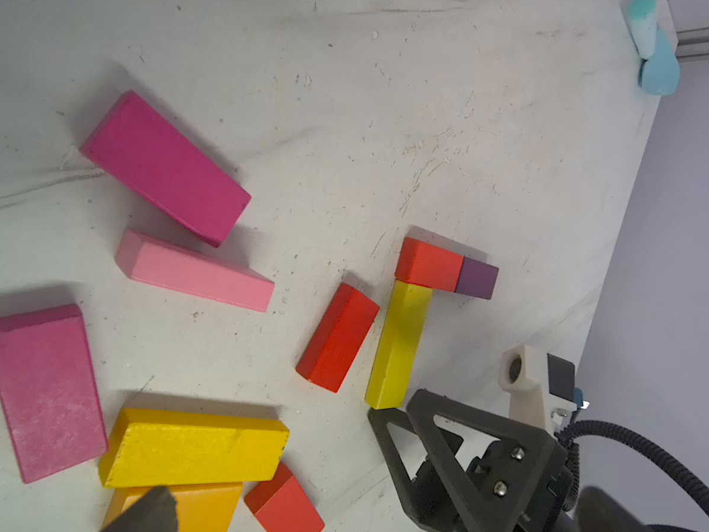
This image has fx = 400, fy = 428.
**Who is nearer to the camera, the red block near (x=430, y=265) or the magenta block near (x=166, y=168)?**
Of the two, the red block near (x=430, y=265) and the magenta block near (x=166, y=168), the one nearest the camera is the magenta block.

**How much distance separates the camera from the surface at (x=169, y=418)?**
The camera sees the surface at (x=169, y=418) at a depth of 19.8 cm.

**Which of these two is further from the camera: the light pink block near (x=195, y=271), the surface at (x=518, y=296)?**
Of the light pink block near (x=195, y=271) and the surface at (x=518, y=296), the one sitting further away is the surface at (x=518, y=296).

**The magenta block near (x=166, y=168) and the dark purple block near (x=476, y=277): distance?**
The distance separating the magenta block near (x=166, y=168) and the dark purple block near (x=476, y=277) is roughly 24.9 cm.

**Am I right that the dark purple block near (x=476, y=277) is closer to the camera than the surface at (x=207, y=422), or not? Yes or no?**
no

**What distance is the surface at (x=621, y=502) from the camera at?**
Seen from the camera, the surface at (x=621, y=502) lies at a depth of 57.1 cm.

